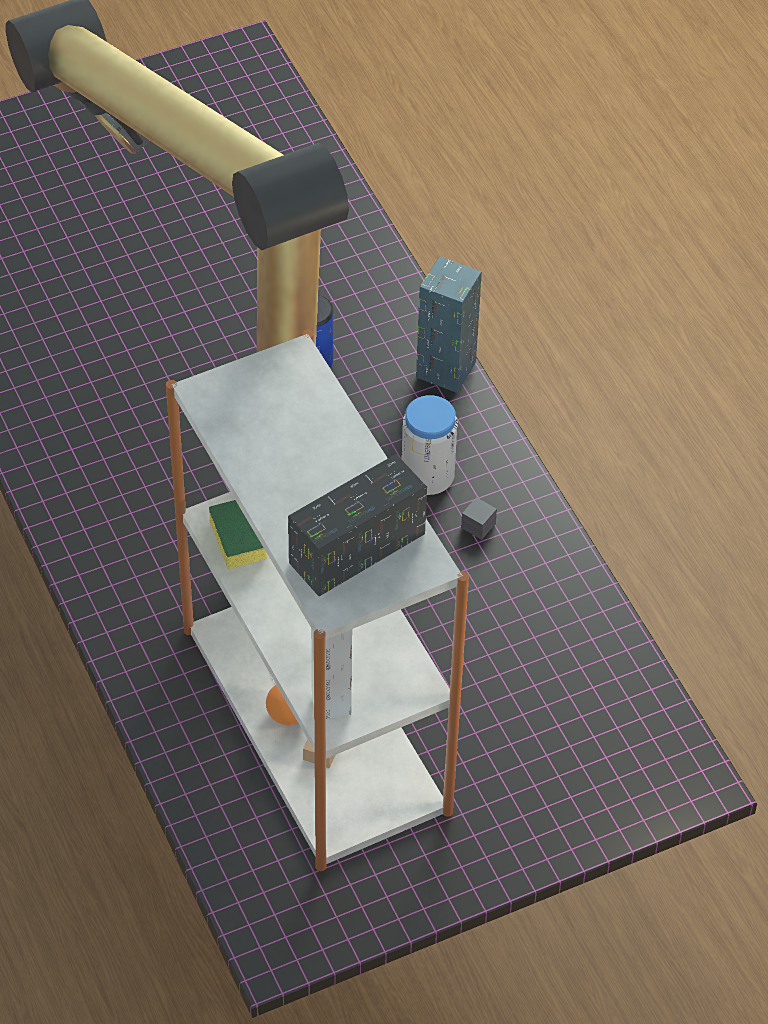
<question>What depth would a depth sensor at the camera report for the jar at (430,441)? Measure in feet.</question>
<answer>Maybe 13.3 ft.</answer>
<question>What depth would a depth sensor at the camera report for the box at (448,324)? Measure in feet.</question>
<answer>Maybe 13.7 ft.</answer>
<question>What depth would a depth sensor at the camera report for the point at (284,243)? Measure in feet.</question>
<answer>Maybe 11.5 ft.</answer>
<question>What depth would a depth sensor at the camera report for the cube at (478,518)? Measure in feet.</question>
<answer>Maybe 13.4 ft.</answer>
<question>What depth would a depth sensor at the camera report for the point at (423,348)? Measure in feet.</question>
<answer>Maybe 13.9 ft.</answer>
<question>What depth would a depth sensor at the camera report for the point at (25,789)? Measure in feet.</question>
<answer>Maybe 15.0 ft.</answer>
